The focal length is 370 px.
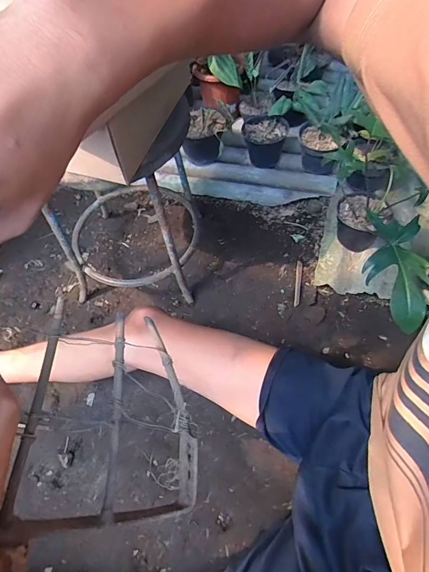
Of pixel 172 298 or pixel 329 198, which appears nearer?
pixel 172 298

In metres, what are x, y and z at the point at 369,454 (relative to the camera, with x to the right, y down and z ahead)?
(0.198, 0.216, 0.473)

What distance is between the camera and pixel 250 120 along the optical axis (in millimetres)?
1025

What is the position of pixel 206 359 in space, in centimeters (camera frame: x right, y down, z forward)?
(-1.4, 11.9, 60.2)

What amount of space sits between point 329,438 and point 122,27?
0.492 m

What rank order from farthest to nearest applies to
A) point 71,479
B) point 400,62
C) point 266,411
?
point 71,479, point 266,411, point 400,62

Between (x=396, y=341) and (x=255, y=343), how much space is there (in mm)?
359

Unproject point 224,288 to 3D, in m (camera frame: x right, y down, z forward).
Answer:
(0.024, 0.007, 0.897)

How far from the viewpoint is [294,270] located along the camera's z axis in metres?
0.904

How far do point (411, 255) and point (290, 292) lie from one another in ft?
0.916

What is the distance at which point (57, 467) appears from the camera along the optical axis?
2.331 ft

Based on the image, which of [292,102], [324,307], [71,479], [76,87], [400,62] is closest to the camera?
[76,87]

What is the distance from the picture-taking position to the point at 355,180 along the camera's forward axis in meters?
0.946

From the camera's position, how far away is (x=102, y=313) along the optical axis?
882 mm

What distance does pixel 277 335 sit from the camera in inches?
32.37

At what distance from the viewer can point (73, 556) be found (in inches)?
24.61

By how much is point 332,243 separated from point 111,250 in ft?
1.844

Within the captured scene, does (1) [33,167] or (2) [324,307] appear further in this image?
(2) [324,307]

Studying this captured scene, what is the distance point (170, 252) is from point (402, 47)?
560 mm

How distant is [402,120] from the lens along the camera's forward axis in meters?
0.263

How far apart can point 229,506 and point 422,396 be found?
1.558 feet

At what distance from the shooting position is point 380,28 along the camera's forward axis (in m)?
0.238
